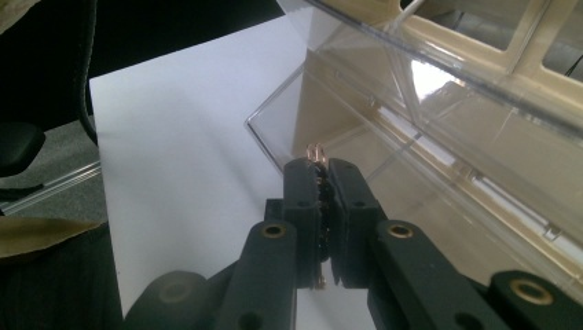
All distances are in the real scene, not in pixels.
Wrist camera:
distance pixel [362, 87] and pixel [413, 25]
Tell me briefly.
About 9 cm, straight-line.
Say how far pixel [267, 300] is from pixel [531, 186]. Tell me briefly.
That's roughly 16 cm.
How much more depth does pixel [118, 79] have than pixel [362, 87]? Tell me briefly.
I'd say 29 cm.
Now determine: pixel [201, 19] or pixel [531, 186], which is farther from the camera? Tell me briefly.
I'd go with pixel [201, 19].
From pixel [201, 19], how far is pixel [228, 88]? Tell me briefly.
Somewhere around 83 cm.
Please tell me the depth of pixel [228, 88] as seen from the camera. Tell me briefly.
It's 47 cm away.
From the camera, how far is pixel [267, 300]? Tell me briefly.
5 cm or so.
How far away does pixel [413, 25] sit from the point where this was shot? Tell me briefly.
Its depth is about 27 cm.
